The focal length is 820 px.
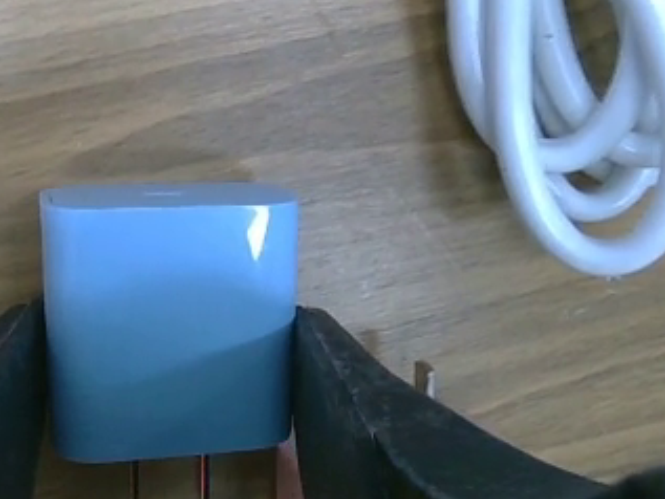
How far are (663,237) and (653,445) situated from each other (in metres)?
0.07

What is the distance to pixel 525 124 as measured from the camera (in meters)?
0.15

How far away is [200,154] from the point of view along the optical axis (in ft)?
0.49

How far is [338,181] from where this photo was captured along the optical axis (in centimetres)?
16.1

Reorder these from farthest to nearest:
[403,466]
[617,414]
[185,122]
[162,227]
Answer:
[617,414] > [185,122] > [162,227] > [403,466]

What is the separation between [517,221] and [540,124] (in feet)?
0.07

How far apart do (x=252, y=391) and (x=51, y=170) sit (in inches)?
2.08

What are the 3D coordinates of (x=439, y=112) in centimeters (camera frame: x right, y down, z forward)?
(2.0, -2.7, 16.6)

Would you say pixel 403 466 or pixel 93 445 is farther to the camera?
pixel 93 445

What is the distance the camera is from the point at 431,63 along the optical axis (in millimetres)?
164

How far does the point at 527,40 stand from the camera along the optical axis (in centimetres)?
14.8

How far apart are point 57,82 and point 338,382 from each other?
0.07 meters

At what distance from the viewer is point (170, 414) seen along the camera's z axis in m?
0.13

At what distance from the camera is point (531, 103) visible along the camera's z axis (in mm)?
151

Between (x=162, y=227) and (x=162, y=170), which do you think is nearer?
(x=162, y=227)

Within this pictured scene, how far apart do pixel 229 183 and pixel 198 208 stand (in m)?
0.02

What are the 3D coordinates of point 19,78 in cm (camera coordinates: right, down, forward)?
(-5.4, -3.0, 13.6)

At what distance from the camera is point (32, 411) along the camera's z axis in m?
0.12

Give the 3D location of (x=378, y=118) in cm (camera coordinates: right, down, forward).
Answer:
(0.8, -2.5, 16.2)

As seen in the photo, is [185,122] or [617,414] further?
[617,414]

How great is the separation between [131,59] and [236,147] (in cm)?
2.5

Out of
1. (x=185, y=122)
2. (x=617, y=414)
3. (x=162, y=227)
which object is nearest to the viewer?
(x=162, y=227)

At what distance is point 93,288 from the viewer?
12.5 centimetres
